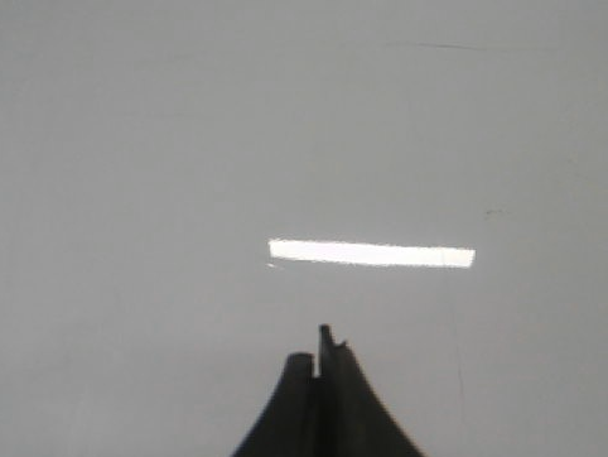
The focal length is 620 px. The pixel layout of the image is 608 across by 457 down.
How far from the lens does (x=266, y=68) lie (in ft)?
1.209

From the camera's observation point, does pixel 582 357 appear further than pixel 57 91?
No

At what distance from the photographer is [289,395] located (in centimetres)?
9.9

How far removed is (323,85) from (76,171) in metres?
0.154

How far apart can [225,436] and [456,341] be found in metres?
0.138

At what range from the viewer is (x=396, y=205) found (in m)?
0.353

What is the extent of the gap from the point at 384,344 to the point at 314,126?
13.1cm

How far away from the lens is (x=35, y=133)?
1.224ft

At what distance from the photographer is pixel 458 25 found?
363 millimetres

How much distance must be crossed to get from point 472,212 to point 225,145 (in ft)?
0.487

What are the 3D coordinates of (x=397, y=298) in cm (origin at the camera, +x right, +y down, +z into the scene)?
(5.3, 3.9, 34.7)

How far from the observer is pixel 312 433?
96 mm

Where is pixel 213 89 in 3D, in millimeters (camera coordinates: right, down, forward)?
(-54, -83, 369)

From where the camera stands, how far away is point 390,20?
1.202 ft

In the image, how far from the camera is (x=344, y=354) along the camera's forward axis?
109 millimetres

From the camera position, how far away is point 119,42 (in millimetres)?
376

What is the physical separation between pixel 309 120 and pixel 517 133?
0.120 meters

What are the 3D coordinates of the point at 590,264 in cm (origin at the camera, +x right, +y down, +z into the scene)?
(16.0, 2.0, 34.2)

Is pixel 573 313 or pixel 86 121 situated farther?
pixel 86 121

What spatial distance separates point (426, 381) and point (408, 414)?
0.067ft

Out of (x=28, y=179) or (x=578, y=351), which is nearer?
(x=578, y=351)
